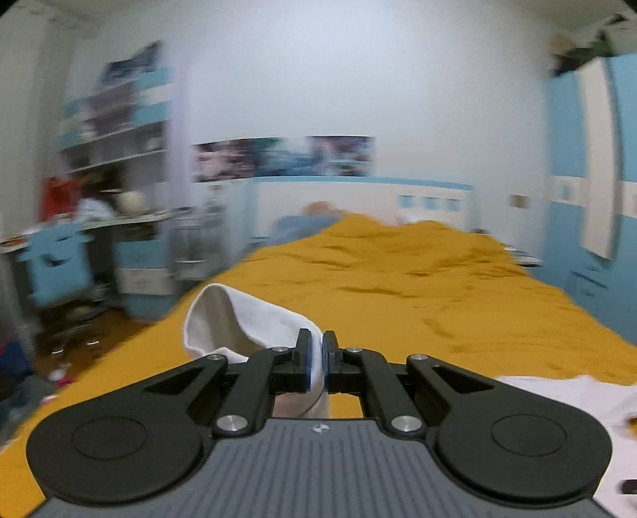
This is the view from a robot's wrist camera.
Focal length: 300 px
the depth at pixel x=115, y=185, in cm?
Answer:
I'd say 199.7 cm.
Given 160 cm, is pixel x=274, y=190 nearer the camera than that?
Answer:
nope
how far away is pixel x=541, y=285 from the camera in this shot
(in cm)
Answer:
Approximately 110.7 cm.
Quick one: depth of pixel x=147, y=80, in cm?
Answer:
Somewhere near 155.3 cm.
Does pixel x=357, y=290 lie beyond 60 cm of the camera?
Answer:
yep
